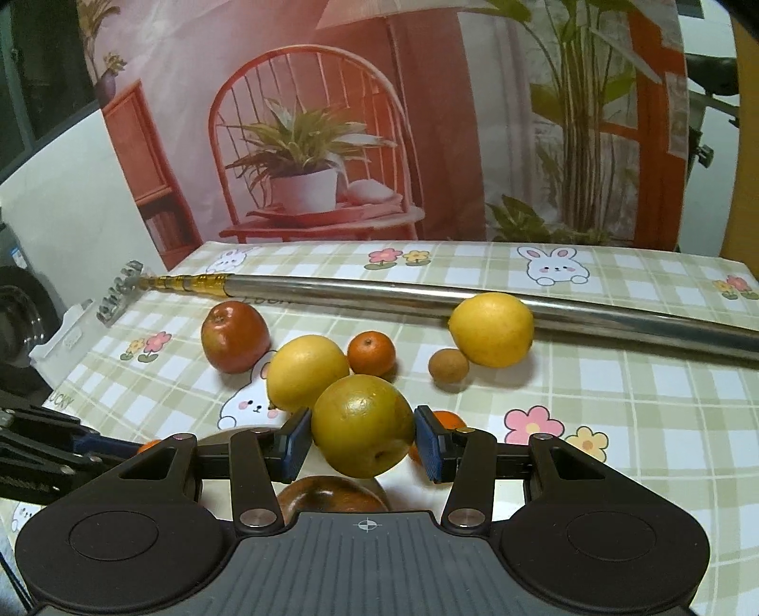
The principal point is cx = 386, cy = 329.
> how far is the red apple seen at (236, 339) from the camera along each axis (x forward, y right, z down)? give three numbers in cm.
(28.5, -10.8, 0.7)
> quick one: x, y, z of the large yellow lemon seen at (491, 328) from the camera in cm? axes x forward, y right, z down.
(22.4, 8.4, -0.2)
